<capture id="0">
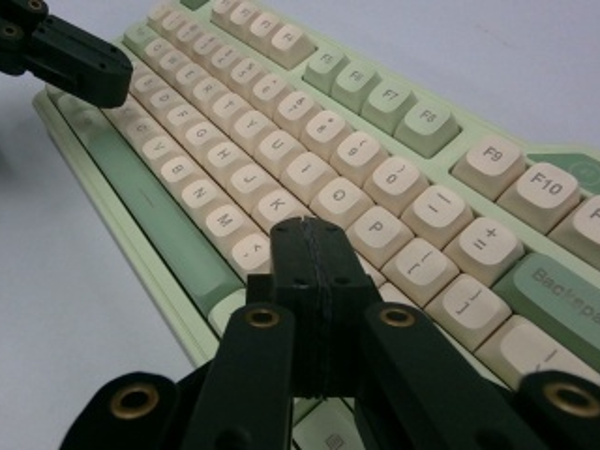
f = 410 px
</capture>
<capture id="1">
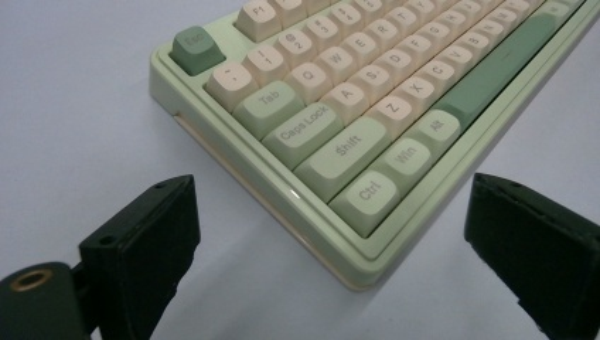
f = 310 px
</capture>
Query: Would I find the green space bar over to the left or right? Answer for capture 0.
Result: left
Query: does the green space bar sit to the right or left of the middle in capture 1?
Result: right
